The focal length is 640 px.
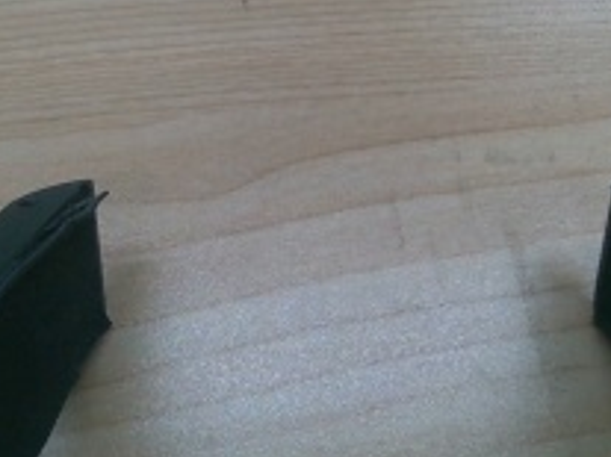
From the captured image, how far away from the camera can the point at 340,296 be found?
0.344 feet

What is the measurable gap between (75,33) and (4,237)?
6.6cm

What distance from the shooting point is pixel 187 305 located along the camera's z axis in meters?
0.104

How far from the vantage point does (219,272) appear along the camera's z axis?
0.348ft

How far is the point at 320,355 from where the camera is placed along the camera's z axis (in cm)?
10.1

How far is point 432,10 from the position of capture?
0.427ft

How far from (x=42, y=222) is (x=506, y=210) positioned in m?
0.075

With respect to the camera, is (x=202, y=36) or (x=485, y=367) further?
(x=202, y=36)

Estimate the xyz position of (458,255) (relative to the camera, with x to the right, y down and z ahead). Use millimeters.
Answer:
(25, 4, 108)

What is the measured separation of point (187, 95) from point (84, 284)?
5.0 centimetres

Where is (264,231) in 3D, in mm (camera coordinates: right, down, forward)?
(-7, 0, 109)

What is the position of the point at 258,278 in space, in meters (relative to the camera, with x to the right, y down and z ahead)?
(-0.008, 0.008, 0.106)

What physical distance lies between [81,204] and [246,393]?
0.037 metres

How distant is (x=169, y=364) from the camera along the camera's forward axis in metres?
0.100

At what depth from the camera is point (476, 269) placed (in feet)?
0.351

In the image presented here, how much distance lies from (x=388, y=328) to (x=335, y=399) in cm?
1.4

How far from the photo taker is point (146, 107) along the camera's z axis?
0.391ft

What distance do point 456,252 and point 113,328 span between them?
0.057m

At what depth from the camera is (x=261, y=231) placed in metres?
0.109

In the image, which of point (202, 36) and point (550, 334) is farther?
point (202, 36)
